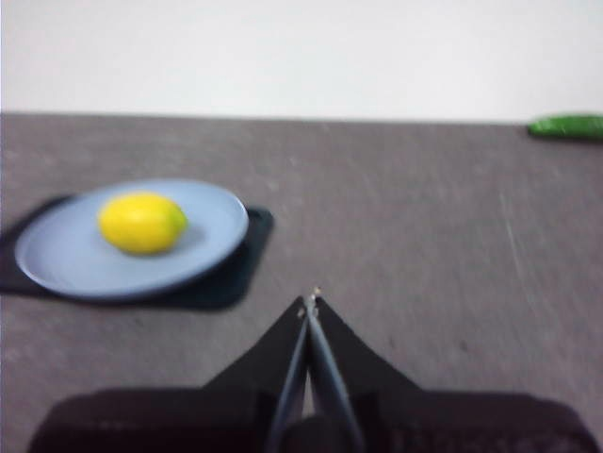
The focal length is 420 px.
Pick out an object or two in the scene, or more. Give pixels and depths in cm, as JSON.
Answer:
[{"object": "plate", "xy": [211, 237], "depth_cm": 41.8}, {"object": "lemon", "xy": [142, 223], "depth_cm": 36.5}]

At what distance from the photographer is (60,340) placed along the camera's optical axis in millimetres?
323

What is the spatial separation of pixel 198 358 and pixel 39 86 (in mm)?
704

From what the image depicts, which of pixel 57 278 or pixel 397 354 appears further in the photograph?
pixel 57 278

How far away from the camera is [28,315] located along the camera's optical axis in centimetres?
34.5

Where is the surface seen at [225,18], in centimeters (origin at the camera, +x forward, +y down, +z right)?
(68.8, -33.3, -13.4)

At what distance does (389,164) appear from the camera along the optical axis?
59.0cm

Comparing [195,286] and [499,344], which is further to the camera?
[195,286]

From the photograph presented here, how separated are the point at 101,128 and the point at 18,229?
12.73 inches

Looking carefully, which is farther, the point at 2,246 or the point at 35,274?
the point at 2,246

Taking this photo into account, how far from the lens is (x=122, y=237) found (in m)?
0.369

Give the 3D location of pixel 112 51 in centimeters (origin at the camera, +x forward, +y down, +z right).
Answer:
(72.7, -29.6, -33.4)

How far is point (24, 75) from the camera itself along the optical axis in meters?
0.759

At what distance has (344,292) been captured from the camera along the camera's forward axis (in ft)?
1.208

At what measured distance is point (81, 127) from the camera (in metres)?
0.721

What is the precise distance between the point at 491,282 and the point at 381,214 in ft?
0.468

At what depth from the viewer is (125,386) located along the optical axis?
0.289m

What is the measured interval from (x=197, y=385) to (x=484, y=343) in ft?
0.685
